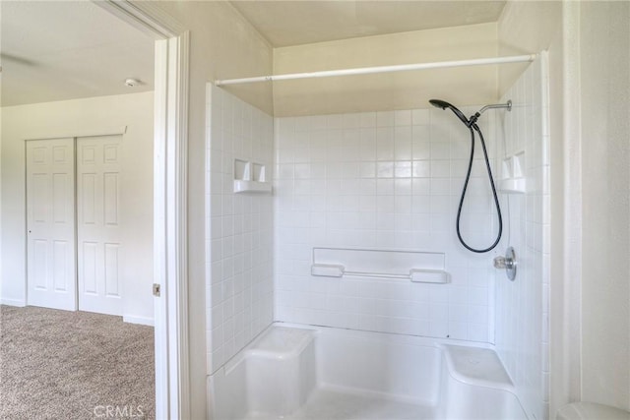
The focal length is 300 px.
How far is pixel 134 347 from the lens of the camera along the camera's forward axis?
103 inches

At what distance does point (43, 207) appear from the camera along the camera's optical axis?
354 cm

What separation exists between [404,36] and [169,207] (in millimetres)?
1883

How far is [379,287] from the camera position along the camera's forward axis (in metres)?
2.14

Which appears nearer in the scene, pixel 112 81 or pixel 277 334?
pixel 277 334

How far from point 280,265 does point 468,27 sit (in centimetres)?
211

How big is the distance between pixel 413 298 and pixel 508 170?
101 cm

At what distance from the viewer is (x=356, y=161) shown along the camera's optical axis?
2.18 meters

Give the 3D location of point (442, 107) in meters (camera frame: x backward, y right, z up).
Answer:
(-1.81, 0.77, 0.62)

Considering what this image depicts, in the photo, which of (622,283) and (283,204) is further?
(283,204)

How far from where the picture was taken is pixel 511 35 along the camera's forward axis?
5.48 feet

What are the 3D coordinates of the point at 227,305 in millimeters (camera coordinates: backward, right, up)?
(-1717, -502, -550)

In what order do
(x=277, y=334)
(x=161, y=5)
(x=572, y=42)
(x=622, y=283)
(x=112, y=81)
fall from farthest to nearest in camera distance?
(x=112, y=81) > (x=277, y=334) > (x=161, y=5) > (x=572, y=42) > (x=622, y=283)

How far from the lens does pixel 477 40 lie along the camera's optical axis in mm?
1958

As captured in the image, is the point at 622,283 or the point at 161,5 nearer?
the point at 622,283

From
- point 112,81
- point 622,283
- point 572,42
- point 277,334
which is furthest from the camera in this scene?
point 112,81

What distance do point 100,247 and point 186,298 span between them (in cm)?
266

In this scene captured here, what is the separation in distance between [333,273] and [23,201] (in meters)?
3.95

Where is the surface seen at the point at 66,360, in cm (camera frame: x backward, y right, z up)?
(-238, -199, -120)

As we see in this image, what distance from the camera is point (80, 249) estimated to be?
11.3 feet

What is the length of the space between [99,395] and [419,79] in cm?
300

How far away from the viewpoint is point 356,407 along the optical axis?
1944 mm

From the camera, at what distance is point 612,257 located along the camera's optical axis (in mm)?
910
